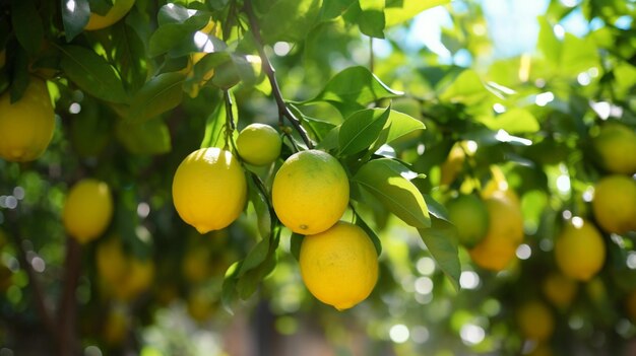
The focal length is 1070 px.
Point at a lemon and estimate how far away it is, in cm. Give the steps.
Position in the image: (339, 265)
Opposite edges: (333, 225), (346, 308)
Apparent size = sqrt((346 - 333)^2 + (308 - 225)^2) = 84 px
True size ≈ 6.9 cm
Depth = focal length * true size / apparent size = 1070 * 6.9 / 84 = 87.9 cm
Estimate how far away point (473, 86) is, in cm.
115.6
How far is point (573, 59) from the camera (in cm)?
130.6
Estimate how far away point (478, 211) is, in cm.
110.1
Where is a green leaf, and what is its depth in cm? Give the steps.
Position in the image: (354, 90)
Opposite edges: (305, 101), (401, 92)
Apparent size = sqrt((401 - 305)^2 + (101 - 92)^2) = 96 px
True size ≈ 9.2 cm
Depth = focal length * true size / apparent size = 1070 * 9.2 / 96 = 102.5 cm
